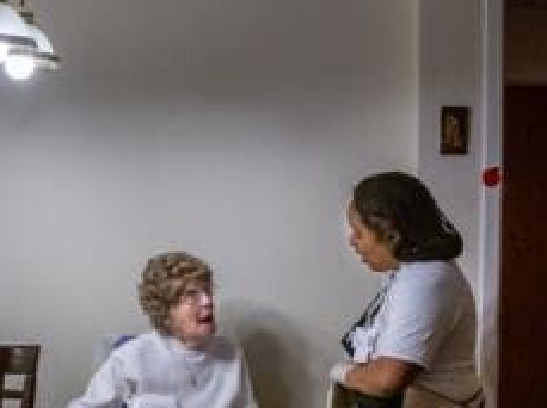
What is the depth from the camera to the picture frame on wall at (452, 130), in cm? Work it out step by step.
Edges: (455, 105), (454, 156)
Real size parallel to the image plane ≈ 16.6 cm
Size in pixels = √((455 − 454)² + (156 − 105)²) = 51 px
Focal length ≈ 980 px
Distance from the camera = focal length × real size ÷ size in pixels = 980 × 16.6 ÷ 51 = 319.0 cm
